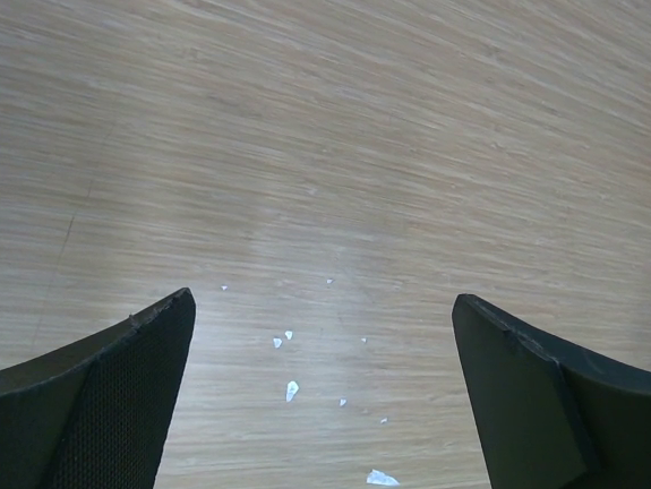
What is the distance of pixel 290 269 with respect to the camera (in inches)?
13.35

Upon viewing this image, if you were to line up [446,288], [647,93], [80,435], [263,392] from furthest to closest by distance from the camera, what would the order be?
[647,93]
[446,288]
[263,392]
[80,435]

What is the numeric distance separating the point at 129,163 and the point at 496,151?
0.310m

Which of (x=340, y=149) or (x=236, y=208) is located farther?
(x=340, y=149)

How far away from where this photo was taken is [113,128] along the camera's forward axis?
28.6 centimetres

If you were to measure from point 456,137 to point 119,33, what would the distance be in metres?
0.271

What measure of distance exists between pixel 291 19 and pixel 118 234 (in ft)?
0.641

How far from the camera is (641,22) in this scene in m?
0.471

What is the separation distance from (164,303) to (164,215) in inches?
7.29

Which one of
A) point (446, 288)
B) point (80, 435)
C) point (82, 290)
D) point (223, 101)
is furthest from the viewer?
point (446, 288)

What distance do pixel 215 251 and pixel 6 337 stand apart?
0.443ft

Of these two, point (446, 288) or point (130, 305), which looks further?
point (446, 288)

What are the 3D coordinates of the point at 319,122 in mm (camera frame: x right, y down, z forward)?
(-4, -93, 339)

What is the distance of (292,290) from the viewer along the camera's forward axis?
13.41 inches

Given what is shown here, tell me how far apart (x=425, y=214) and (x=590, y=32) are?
272mm

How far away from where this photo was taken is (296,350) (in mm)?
346

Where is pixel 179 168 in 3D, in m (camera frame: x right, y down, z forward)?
(-0.099, -0.052, 0.303)

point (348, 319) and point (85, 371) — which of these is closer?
point (85, 371)

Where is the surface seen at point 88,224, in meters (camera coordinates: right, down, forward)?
(-0.150, -0.013, 0.285)

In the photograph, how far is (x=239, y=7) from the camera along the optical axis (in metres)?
0.310

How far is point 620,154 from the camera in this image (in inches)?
18.66

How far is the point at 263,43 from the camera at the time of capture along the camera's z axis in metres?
0.318

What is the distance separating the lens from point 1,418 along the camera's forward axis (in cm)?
6.2
